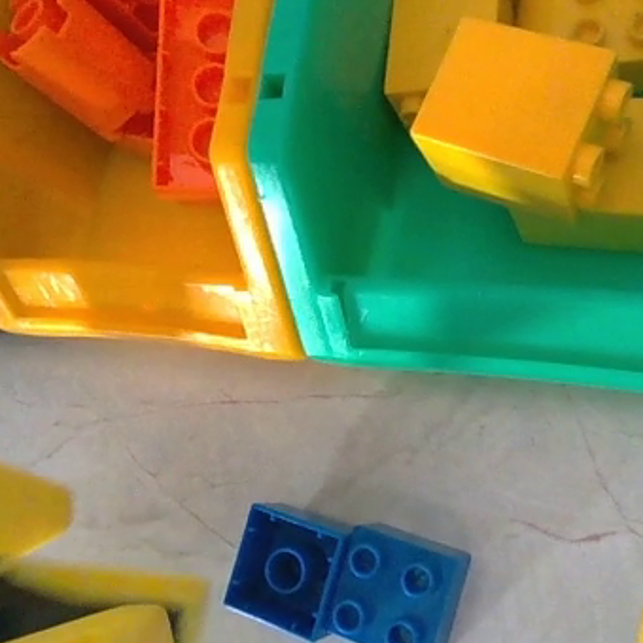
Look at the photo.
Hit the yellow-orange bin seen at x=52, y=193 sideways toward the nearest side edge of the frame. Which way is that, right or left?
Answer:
Left
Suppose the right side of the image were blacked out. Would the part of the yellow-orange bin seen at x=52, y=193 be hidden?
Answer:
No
